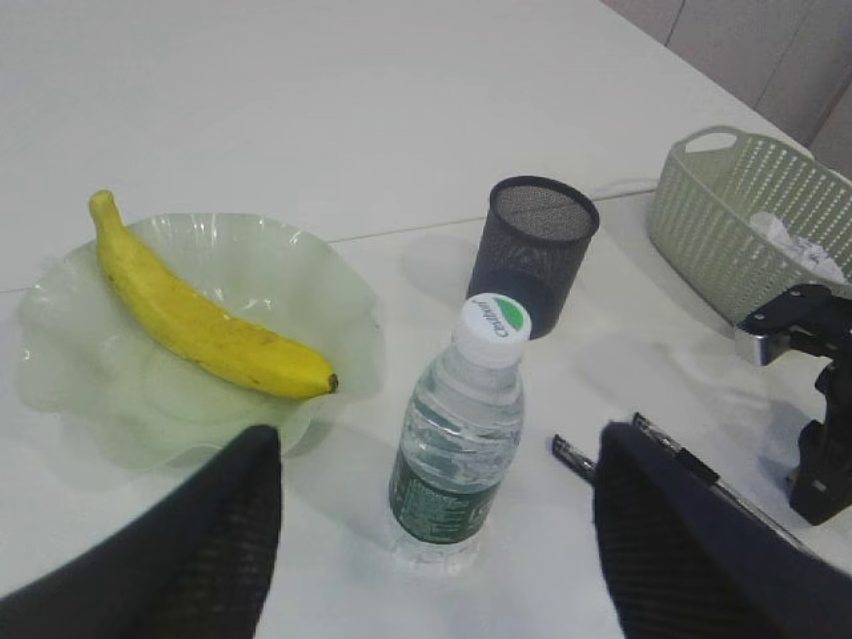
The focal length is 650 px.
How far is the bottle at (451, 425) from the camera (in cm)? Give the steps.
True span ≈ 5.6 cm
Edge pixels: (404, 415), (518, 440)
Span in pixels = √((518 − 404)² + (440 − 415)²) = 117 px
Depth = focal length × true span / span in pixels = 650 × 5.6 / 117 = 31.1 cm
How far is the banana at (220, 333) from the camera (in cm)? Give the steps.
True span ≈ 17.2 cm
Edge pixels: (97, 239), (303, 397)
Span in pixels = √((303 − 97)² + (397 − 239)²) = 260 px
Depth = focal length × true span / span in pixels = 650 × 17.2 / 260 = 43.0 cm
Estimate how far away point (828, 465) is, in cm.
41.0
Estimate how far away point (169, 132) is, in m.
0.658
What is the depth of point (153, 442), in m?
0.407
